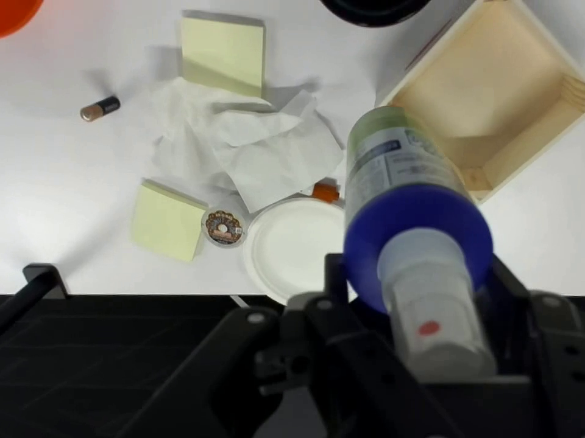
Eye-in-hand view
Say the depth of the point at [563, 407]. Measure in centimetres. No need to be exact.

About 7 centimetres from the camera.

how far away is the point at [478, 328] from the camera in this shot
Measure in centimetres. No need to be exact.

11 centimetres.

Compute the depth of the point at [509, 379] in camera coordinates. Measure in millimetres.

The depth is 94 millimetres.

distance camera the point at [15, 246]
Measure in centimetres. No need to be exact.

Maybe 61 centimetres.

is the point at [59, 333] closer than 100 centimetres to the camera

No.

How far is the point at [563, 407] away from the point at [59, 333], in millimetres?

~2086 millimetres

